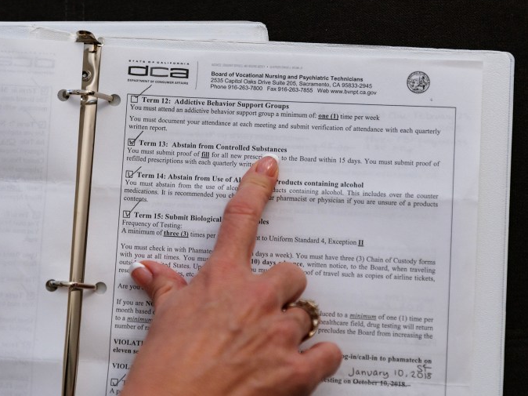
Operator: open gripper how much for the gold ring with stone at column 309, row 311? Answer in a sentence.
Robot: The physical width of the gold ring with stone at column 309, row 311 comes out to 1.8 cm.
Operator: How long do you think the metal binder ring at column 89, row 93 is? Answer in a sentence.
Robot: Taking its longest dimension, the metal binder ring at column 89, row 93 measures about 3.4 cm.
